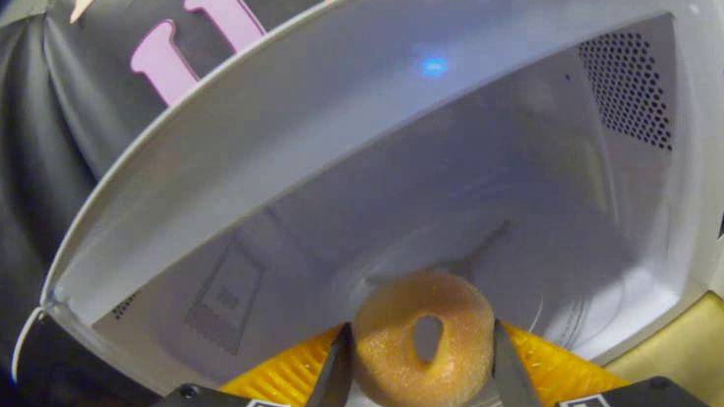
Tell me which of pixel x=631, y=343 and pixel x=579, y=402 sits nearer to the lens.
=> pixel x=579, y=402
Tell me which of pixel x=197, y=2 and pixel x=656, y=333 sits nearer to the lens.
=> pixel x=656, y=333
Tell me which of pixel x=532, y=279 and pixel x=629, y=304 sits nearer to the lens.
=> pixel x=629, y=304
Depth of pixel x=489, y=365 from the viewer? [mm] Digits only.
=> 115
Measure how far pixel x=579, y=402 and pixel x=489, y=365 are from each other. [mm] Digits only.
=> 65
Say how far pixel x=629, y=304 is from pixel x=197, y=2. [mm] Digits only.
=> 733
